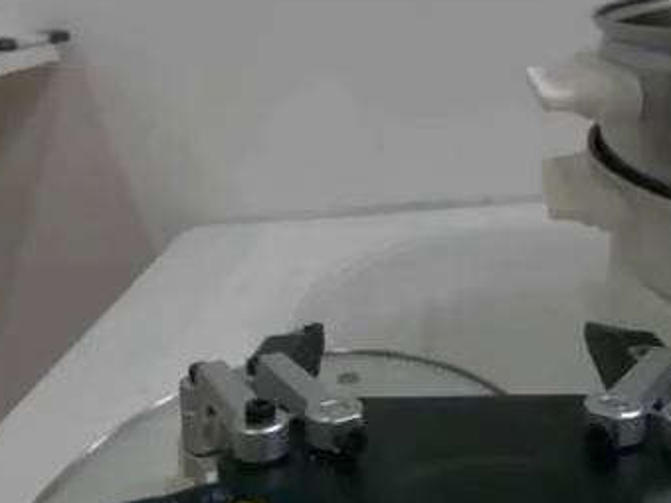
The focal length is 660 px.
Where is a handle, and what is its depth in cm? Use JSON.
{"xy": [584, 86], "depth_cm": 30.0}
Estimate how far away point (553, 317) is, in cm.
47.4
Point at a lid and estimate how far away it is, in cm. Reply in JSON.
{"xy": [123, 470], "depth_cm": 36.9}
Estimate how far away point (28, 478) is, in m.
0.372
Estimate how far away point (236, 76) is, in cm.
67.0
